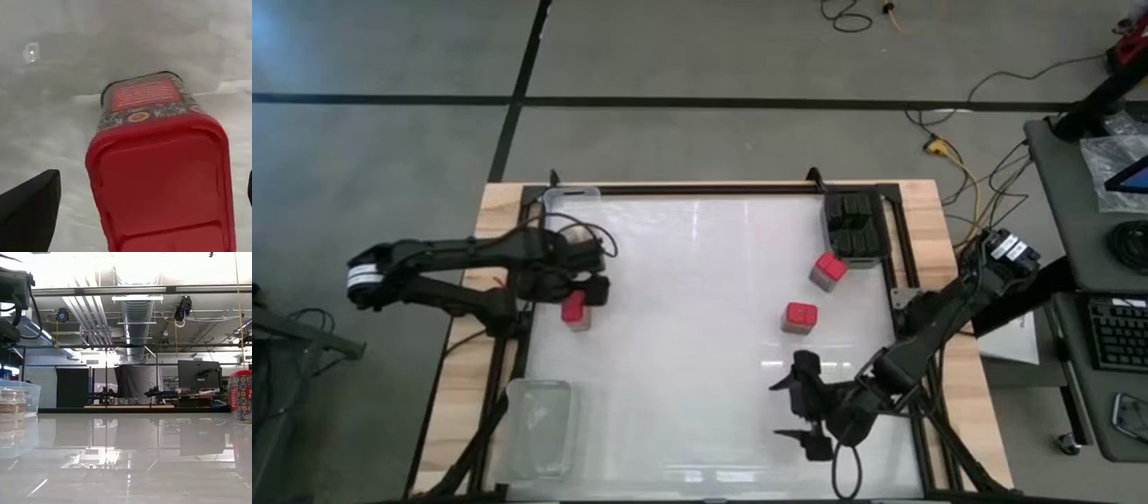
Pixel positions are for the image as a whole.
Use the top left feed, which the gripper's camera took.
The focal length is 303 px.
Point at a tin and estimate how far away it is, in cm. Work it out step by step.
Position in the image: (160, 185)
Endpoints: (91, 191), (230, 162)
Size in pixels = sqrt((230 - 91)^2 + (191 - 162)^2) = 142 px
True size ≈ 5.0 cm
Distance = focal length * true size / size in pixels = 303 * 5.0 / 142 = 10.7 cm
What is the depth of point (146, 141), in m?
0.101
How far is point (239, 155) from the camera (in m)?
0.192
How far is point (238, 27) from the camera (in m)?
0.163
